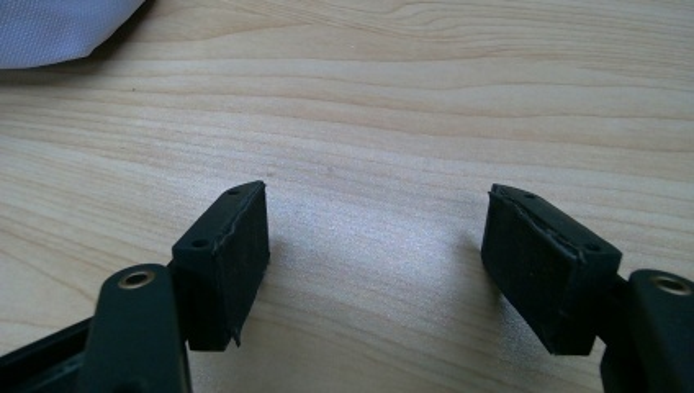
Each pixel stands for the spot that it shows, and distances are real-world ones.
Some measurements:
Between the point at <554, 61> and the point at <529, 63>, the distance is 1.1 cm.
Between the point at <665, 213> and the point at <452, 365>, the one closer to the camera is the point at <452, 365>.
Straight-line distance, the point at <360, 40> to the point at <172, 126>: 8.4 cm.
The range from the camera to the point at <364, 167> is 12.1 cm.
